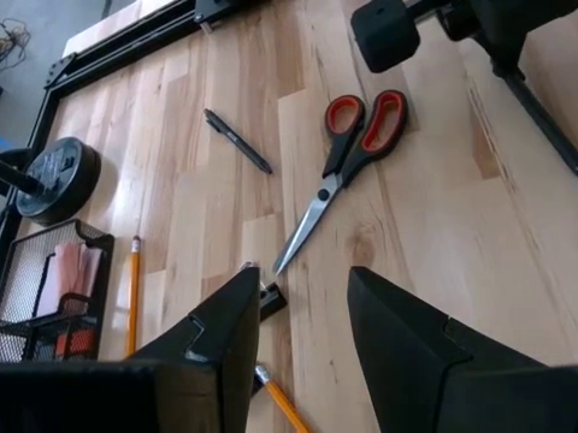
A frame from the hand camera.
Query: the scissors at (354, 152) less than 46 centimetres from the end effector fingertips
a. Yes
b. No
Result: a
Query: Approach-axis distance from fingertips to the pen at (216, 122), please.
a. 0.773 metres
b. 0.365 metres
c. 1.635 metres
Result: b
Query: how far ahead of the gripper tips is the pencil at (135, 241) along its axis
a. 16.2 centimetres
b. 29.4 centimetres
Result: b
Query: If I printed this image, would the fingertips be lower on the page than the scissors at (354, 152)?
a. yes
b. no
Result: a
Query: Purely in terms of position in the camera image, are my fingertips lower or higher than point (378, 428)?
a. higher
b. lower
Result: a
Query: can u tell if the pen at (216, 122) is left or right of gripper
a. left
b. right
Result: a
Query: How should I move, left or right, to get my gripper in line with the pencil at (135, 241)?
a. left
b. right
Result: a
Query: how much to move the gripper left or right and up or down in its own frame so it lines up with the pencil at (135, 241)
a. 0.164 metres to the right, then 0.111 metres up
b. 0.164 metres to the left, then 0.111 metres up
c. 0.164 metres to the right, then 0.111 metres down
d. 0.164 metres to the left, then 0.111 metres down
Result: d
